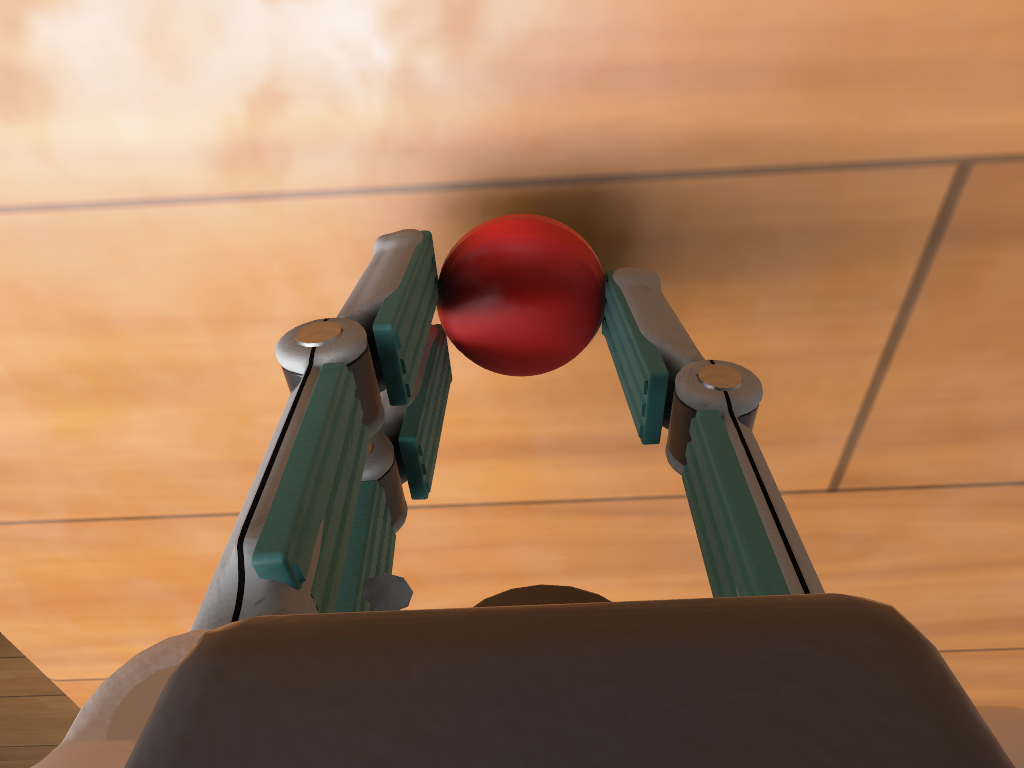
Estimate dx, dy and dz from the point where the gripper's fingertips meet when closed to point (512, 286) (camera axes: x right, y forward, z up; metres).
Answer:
(-0.003, 0.001, 0.013)

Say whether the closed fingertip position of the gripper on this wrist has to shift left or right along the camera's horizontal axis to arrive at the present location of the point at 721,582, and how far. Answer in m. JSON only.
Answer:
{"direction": "right", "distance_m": 0.027}

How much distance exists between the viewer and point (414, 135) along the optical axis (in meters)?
0.159

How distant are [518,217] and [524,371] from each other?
40mm

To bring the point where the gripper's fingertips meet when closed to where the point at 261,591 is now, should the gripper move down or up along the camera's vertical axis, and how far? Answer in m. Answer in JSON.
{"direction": "down", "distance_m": 0.032}

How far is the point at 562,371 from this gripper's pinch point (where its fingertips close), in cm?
7.7

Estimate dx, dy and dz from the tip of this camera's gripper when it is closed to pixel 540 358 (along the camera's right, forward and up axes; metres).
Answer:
(0.005, 0.013, -0.004)

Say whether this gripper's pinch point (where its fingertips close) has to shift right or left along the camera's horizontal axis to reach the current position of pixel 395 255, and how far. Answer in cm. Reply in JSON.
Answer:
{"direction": "left", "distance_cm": 2.8}

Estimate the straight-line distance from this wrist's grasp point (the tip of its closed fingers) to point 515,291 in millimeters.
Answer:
12

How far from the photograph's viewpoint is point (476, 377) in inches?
8.20

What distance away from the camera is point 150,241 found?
17.7 cm

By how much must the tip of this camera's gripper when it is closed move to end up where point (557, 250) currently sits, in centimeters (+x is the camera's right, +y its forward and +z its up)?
(0.8, -0.3, 2.1)

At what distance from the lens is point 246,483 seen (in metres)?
0.240

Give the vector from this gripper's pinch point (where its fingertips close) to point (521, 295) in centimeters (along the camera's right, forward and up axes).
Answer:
(-0.1, 0.2, 1.1)

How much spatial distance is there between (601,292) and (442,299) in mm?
40

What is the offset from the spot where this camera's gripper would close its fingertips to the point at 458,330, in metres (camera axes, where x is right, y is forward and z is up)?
(-0.017, 0.008, 0.003)

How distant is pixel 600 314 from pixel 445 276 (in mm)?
40

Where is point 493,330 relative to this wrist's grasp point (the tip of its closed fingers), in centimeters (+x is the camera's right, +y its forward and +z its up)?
(-0.8, 0.8, 0.3)

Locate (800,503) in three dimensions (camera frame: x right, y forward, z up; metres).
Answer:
(0.131, 0.250, -0.054)

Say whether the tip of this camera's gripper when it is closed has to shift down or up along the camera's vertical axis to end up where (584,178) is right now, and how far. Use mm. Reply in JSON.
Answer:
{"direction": "up", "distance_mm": 51}
